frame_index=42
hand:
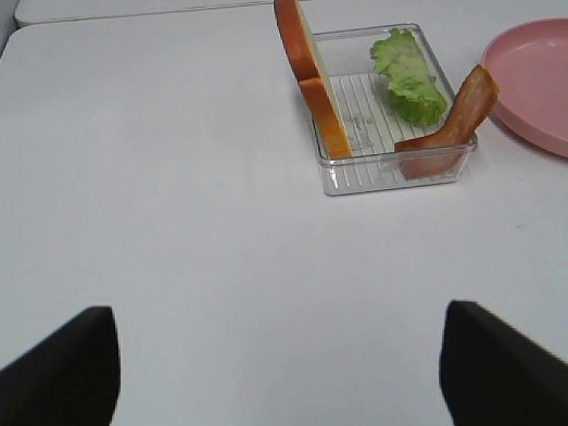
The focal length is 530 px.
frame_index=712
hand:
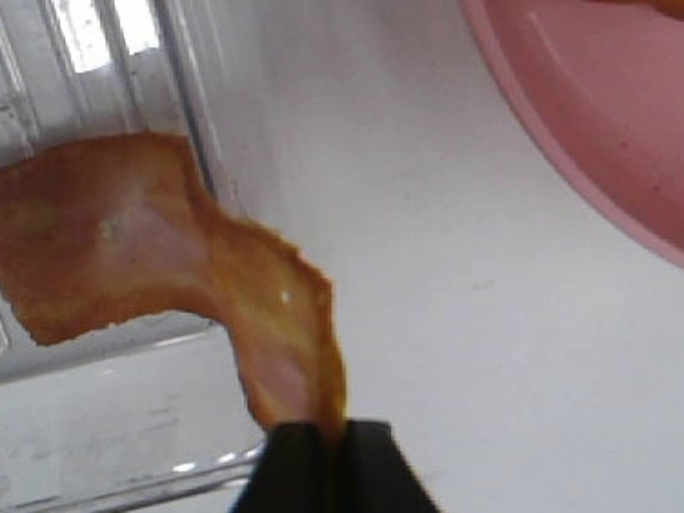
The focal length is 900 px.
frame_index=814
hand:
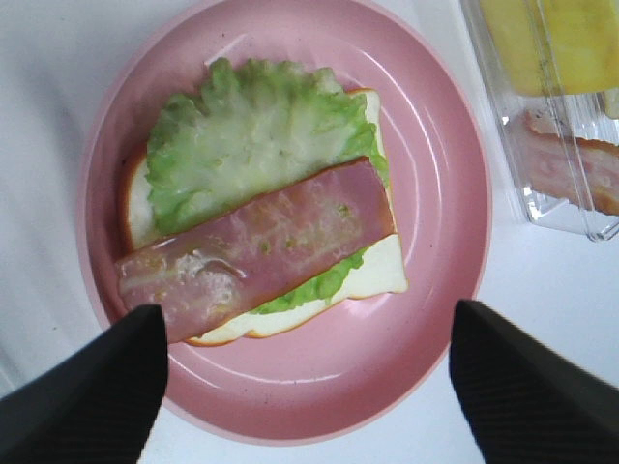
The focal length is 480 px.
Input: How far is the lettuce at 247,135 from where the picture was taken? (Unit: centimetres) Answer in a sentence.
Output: That's 20.5 cm.
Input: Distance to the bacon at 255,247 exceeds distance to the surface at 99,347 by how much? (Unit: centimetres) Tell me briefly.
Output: Roughly 11.0 cm.
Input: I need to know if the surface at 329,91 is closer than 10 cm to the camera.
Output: no
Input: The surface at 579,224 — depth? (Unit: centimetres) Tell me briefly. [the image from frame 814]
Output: Approximately 29.1 cm.
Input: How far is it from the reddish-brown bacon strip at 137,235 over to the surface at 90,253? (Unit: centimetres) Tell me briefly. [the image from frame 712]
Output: Somewhere around 1.1 cm.
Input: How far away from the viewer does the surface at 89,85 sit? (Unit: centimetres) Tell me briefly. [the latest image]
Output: About 20.3 cm from the camera.
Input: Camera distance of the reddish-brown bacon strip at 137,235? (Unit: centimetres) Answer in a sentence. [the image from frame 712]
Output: Its depth is about 18.7 cm.
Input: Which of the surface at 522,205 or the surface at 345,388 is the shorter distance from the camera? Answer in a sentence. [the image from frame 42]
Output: The surface at 345,388 is closer.
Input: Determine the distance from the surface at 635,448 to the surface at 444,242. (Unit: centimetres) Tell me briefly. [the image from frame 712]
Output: ~7.9 cm
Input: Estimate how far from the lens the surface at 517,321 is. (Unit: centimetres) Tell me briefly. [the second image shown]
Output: Somewhere near 21.7 cm.
